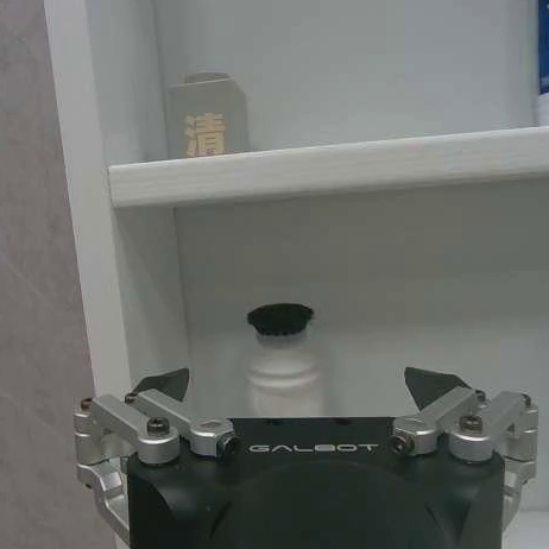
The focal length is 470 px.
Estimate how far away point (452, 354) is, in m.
0.29
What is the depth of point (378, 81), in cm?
27.1
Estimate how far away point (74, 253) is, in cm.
30.7
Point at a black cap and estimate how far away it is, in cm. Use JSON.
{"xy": [281, 320], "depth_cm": 25.0}
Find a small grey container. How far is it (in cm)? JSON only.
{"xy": [209, 114], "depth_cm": 22.6}
